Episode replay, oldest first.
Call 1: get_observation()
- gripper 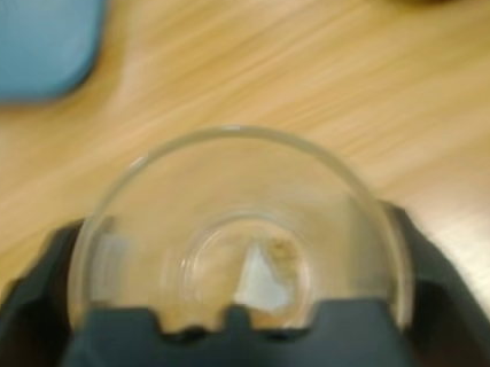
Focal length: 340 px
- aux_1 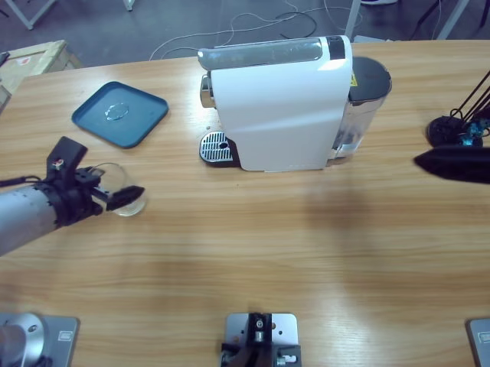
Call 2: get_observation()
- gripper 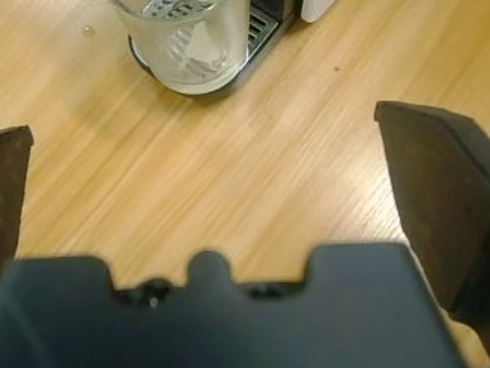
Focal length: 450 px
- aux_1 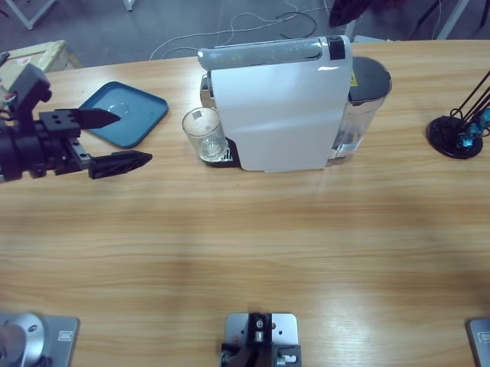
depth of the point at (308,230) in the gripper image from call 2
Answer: ~278 mm
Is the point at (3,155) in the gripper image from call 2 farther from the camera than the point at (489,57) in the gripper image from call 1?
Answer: no
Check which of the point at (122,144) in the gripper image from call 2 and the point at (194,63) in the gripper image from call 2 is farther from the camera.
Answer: the point at (122,144) in the gripper image from call 2
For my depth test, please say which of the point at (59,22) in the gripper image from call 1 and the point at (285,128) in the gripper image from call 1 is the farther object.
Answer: the point at (59,22) in the gripper image from call 1
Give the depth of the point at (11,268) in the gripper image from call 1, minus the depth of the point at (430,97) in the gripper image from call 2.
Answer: -96 mm
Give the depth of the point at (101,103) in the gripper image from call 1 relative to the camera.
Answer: ~217 mm
